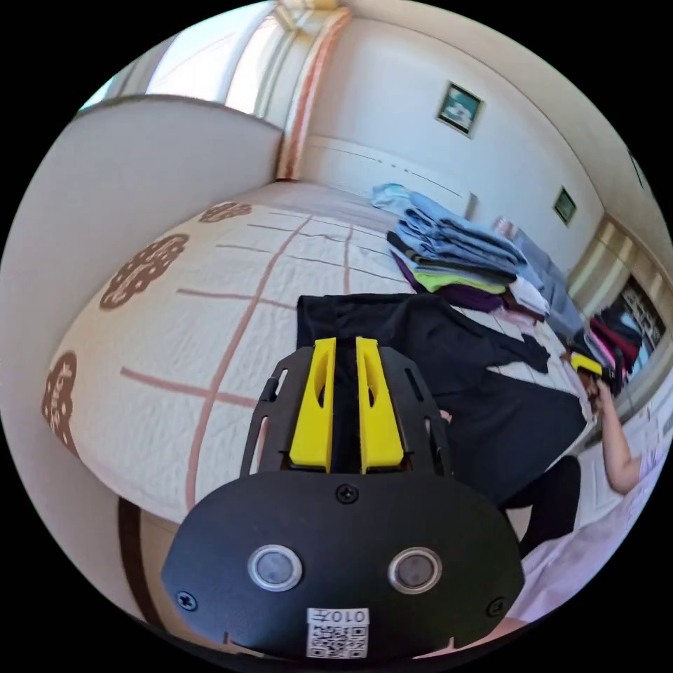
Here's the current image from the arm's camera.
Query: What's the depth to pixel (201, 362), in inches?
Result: 10.8 in from the camera.
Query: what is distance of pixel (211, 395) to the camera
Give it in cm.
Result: The camera is 24.6 cm from pixel (211, 395).
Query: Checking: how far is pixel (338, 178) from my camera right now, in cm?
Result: Estimated at 169.9 cm.
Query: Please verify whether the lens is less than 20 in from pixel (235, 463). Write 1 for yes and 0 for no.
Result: 1
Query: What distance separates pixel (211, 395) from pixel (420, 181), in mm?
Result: Somewhere around 2713 mm.
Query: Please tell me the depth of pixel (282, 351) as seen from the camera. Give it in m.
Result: It's roughly 0.329 m from the lens.
